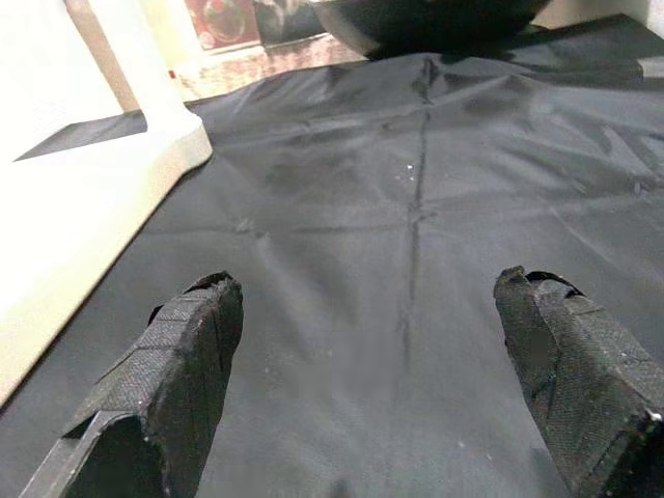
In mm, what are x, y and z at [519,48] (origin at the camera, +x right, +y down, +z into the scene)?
(192, -204, 434)

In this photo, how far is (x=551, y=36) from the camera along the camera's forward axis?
0.43m

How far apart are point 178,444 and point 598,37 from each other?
488mm

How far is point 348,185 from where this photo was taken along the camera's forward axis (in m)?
0.31

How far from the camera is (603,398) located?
0.07m

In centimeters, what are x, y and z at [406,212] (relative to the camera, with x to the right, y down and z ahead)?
(4.6, -2.0, 26.6)

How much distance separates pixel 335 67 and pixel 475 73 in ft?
0.63

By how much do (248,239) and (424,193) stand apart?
4.83 inches

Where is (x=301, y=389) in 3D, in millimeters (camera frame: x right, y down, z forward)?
(-15, 64, 185)

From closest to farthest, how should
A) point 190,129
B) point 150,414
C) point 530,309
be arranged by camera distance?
point 150,414, point 530,309, point 190,129

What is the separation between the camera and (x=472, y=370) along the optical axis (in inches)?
6.83

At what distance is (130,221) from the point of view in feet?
1.06

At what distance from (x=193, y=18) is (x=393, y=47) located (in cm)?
59.1

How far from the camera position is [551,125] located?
298mm

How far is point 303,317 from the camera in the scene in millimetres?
218

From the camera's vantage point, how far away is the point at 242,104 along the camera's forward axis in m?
0.52

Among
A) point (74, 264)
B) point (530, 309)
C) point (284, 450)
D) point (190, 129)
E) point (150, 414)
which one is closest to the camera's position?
point (150, 414)

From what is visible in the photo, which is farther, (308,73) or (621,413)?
(308,73)

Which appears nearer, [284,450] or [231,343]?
[231,343]

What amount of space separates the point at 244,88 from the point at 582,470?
568 mm

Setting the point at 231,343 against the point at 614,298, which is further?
the point at 614,298

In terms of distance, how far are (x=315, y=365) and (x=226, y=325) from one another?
4.23 inches

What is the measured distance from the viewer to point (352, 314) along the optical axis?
212 mm
